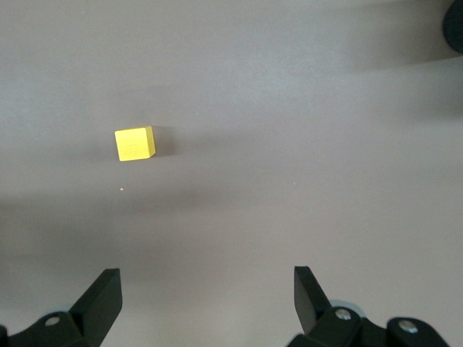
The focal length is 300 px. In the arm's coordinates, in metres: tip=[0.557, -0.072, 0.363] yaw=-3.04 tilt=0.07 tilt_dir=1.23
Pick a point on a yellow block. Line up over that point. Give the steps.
Yellow block: pixel (135, 141)
Going straight down, the gripper lands at: (225, 161)
Error right in the image ≈ -0.140 m
Error up in the image ≈ 0.042 m
Image right, in the arm's axes = (cos(yaw), sin(yaw)) = (cos(-3.04), sin(-3.04)) = (-0.995, -0.101)
Image up, in the arm's axes = (-sin(yaw), cos(yaw)) = (0.101, -0.995)
Move = error right × image right + error up × image up = -0.140 × (-0.995, -0.101) + 0.042 × (0.101, -0.995) = (0.144, -0.028) m
Goal = tip + move = (0.557, -0.072) + (0.144, -0.028) = (0.701, -0.100) m
Distance to move = √(0.144² + (-0.028)²) = 0.147 m
Lined up before the move (within 0.02 m)? 0.147 ≥ 0.02, so no
